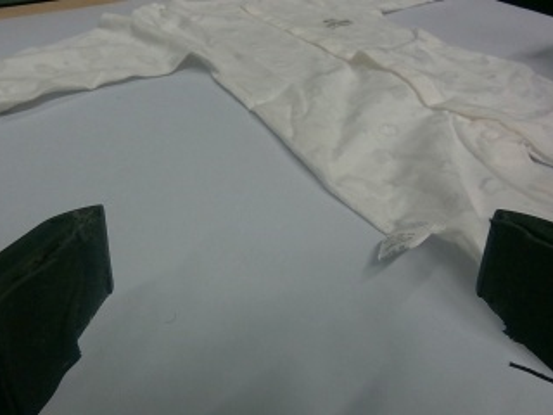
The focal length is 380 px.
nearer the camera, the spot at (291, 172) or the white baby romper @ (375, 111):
The spot at (291, 172).
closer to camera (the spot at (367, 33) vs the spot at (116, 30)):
The spot at (116, 30).
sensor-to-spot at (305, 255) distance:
18 centimetres.
